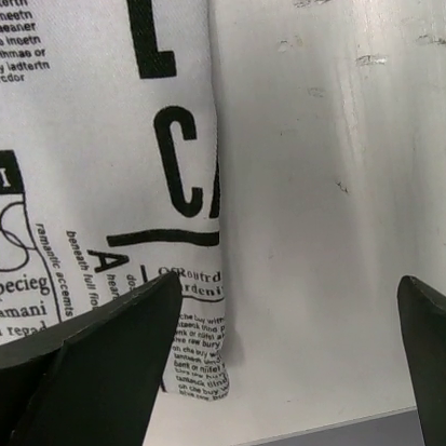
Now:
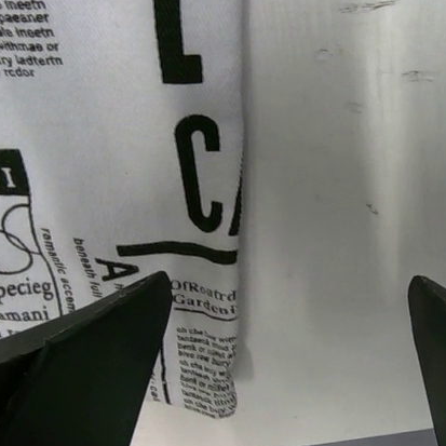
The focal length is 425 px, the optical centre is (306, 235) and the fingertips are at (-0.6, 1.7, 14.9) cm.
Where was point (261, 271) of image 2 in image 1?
[243, 251]
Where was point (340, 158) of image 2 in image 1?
[308, 140]
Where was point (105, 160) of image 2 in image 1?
[91, 154]
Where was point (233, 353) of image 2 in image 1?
[222, 334]
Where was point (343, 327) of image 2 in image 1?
[325, 304]
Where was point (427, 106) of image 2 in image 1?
[382, 87]
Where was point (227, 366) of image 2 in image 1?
[217, 347]
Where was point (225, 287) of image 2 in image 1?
[210, 269]
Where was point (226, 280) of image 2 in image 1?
[210, 262]
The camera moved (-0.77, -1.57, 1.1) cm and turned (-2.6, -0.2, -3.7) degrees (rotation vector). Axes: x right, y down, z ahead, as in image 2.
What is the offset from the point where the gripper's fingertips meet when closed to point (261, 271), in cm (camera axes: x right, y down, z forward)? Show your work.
Same point in image 1: (243, 251)
Lens distortion: small
With the camera's turn undone = (243, 251) rotated by (2.6, 0.2, 3.7) degrees = (244, 228)
Disparity in y = 228 - 271 = -43 px
Pixels from centre = 228 - 235 = -7 px
Depth = (focal length · move down - pixels from centre · move ahead) / disparity = (425 · (-1.57) - (-7) · 1.1) / (-43) = (-667.25 - (-7.7)) / (-43) = -659.55 / (-43) = 15.3 cm
Right of the camera = (x - centre x) · depth / focal length = (261 - 306) · 15.3 / 425 = -1.6 cm
Down from the camera = (y - centre y) · depth / focal length = (271 - 235) · 15.3 / 425 = 1.3 cm
From the fingertips = (right, down, depth) - fingertips = (-1.6, 1.3, 15.3) - (-0.6, 1.7, 14.9) = (-1.0, -0.4, 0.4) cm
If I closed now, would that point be between the fingertips? yes
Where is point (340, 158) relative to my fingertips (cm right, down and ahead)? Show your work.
Same point in image 1: (308, 140)
Lens distortion: small
With the camera's turn undone = (308, 140) rotated by (2.6, 0.2, 3.7) degrees = (316, 120)
Disparity in y = 120 - 158 = -38 px
Pixels from centre = 120 - 235 = -115 px
Depth = (focal length · move down - pixels from centre · move ahead) / disparity = (425 · (-1.57) - (-115) · 1.1) / (-38) = (-667.25 - (-126.5)) / (-38) = -540.75 / (-38) = 14.2 cm
Right of the camera = (x - centre x) · depth / focal length = (340 - 306) · 14.2 / 425 = 1.1 cm
Down from the camera = (y - centre y) · depth / focal length = (158 - 235) · 14.2 / 425 = -2.6 cm
From the fingertips = (right, down, depth) - fingertips = (1.1, -2.6, 14.2) - (-0.6, 1.7, 14.9) = (1.7, -4.3, -0.7) cm
If I closed now, would that point be between the fingertips? no
